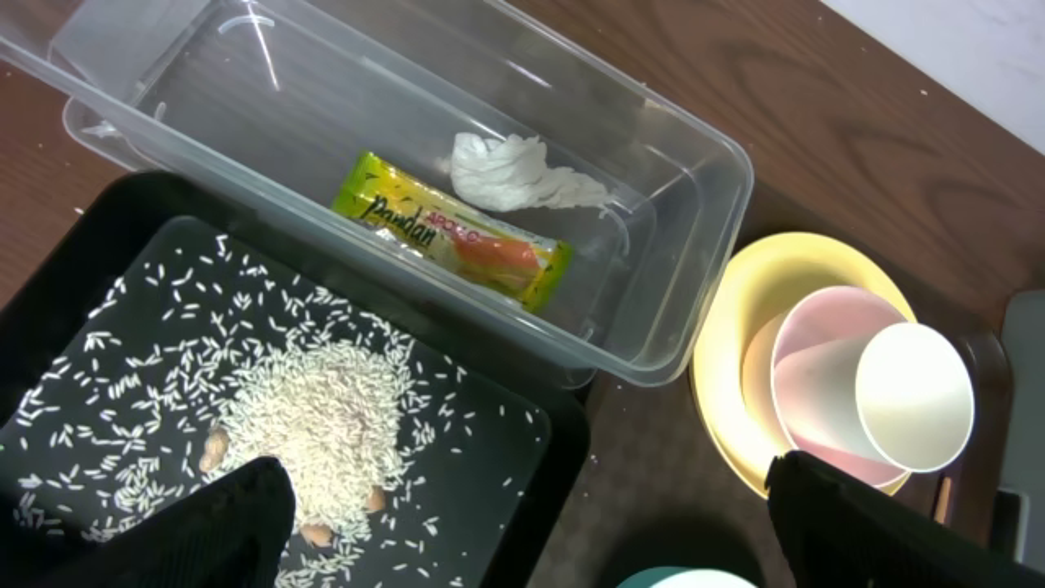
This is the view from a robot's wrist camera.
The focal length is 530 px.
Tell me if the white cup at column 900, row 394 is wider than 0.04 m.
Yep
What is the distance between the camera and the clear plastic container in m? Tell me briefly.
Approximately 0.313 m.
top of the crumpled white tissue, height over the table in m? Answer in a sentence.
It reaches 0.042 m.
